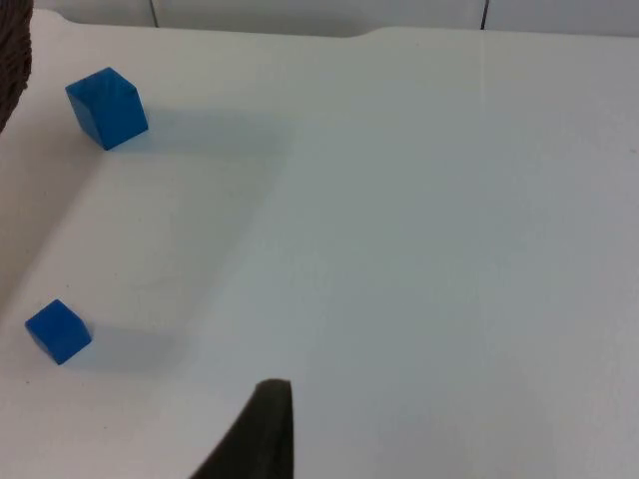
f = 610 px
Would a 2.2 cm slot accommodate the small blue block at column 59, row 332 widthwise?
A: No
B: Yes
A
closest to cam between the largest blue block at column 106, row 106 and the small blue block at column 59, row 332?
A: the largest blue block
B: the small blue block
B
